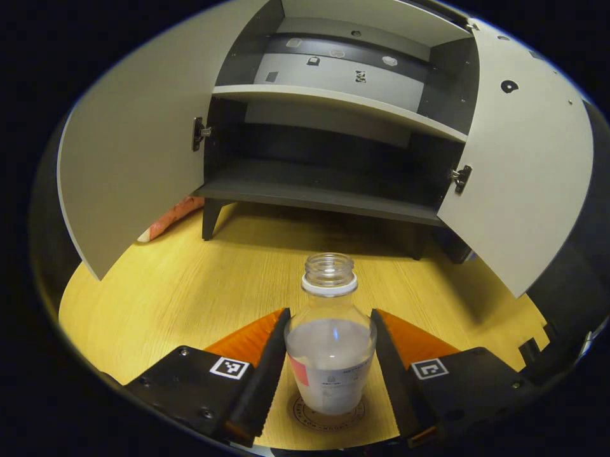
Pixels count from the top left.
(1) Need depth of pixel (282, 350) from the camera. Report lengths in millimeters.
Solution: about 106 mm
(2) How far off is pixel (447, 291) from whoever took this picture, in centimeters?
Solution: about 33.6 cm
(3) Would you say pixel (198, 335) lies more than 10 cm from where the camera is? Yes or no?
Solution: yes
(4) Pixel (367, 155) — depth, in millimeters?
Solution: about 530 mm
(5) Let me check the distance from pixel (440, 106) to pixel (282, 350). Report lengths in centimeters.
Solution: about 61.0 cm
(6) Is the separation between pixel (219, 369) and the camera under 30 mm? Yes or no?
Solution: no
